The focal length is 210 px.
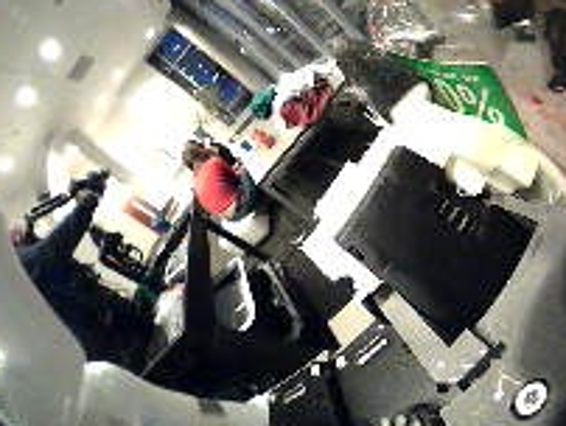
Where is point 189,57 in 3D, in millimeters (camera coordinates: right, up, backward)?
(-2707, 4419, -4783)

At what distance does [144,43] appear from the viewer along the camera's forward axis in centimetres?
374.2

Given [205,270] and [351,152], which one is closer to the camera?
[205,270]

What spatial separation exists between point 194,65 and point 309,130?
19.485ft

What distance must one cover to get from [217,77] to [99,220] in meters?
5.571

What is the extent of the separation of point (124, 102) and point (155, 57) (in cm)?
161.3

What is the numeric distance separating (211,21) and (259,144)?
4766mm

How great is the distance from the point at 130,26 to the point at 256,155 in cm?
483.2

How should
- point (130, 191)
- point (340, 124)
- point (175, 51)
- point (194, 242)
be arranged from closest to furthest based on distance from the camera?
1. point (194, 242)
2. point (340, 124)
3. point (175, 51)
4. point (130, 191)

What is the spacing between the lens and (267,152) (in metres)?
1.420

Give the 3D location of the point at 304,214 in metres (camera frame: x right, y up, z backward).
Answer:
(0.137, -0.012, -1.382)

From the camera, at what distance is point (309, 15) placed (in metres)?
2.442

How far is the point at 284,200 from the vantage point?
1311 millimetres

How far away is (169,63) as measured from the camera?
15.483 feet

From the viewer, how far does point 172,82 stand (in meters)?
4.808

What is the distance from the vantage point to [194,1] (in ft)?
10.147

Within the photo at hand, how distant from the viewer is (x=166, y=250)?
119.7cm

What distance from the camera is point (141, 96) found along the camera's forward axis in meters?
4.647

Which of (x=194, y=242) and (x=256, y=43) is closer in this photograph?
(x=194, y=242)

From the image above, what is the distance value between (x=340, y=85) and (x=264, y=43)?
4.340 metres

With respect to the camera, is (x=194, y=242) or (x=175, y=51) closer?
(x=194, y=242)

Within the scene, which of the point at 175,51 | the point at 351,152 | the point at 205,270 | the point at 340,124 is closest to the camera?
the point at 205,270

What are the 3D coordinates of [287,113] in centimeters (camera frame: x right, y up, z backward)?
(3.0, 62.1, -124.2)
